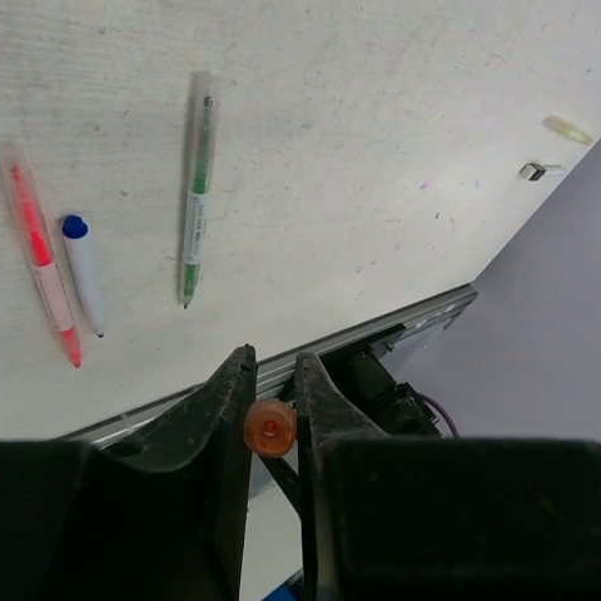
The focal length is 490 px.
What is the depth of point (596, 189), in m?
0.623
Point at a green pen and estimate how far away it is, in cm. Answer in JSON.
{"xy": [197, 200], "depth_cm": 22.4}
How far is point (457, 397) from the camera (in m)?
0.849
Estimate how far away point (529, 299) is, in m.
0.722
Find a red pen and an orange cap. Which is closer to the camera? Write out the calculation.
Red pen: pixel (39, 257), depth ≈ 19.3 cm
Orange cap: pixel (269, 430), depth ≈ 12.0 cm
Depths: 12.0 < 19.3
Closer to the camera: orange cap
